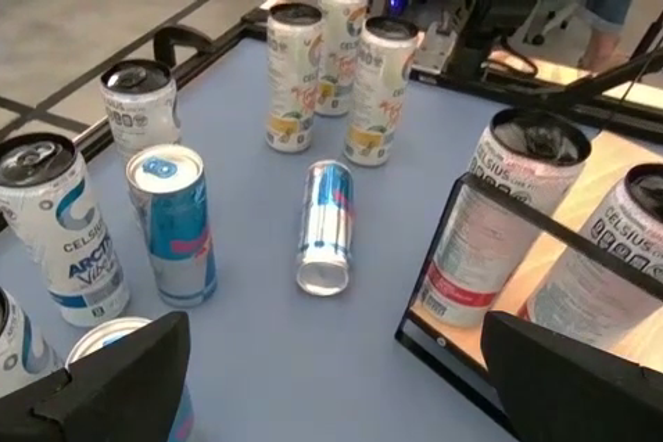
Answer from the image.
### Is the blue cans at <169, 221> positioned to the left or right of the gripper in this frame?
Looks like left.

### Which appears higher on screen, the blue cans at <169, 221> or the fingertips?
The blue cans at <169, 221> is higher in the image.

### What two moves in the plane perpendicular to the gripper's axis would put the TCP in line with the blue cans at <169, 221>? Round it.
Shift 10 centimeters to the left and 3 centimeters down.

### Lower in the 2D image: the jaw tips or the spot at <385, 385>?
The spot at <385, 385> is lower in the 2D image.

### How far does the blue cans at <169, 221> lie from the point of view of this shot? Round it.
31 centimeters from the camera.

